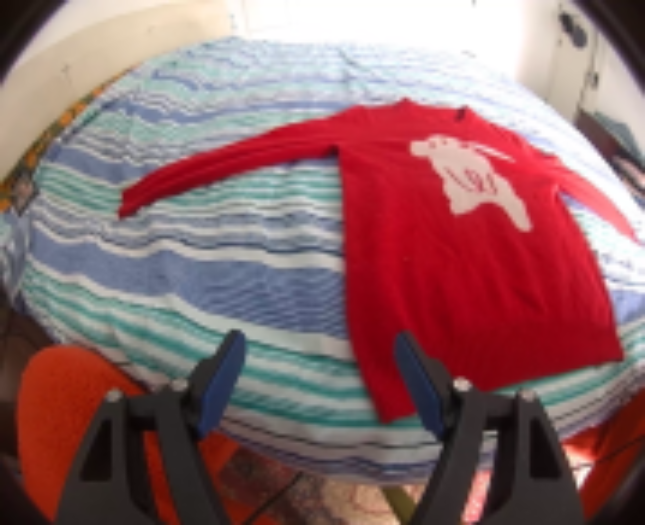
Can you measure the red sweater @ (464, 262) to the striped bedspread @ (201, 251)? About 0.236 m.
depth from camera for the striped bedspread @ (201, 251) About 0.216 m.
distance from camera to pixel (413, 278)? About 0.181 m.
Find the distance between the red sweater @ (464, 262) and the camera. About 0.186 m.
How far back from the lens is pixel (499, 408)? About 0.056 m.
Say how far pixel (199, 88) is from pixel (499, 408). About 0.804 m.
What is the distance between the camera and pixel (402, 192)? About 0.238 m.
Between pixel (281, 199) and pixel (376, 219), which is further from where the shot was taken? Pixel (281, 199).
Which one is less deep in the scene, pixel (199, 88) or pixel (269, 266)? Pixel (269, 266).
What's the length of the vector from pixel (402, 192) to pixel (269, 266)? About 0.152 m.
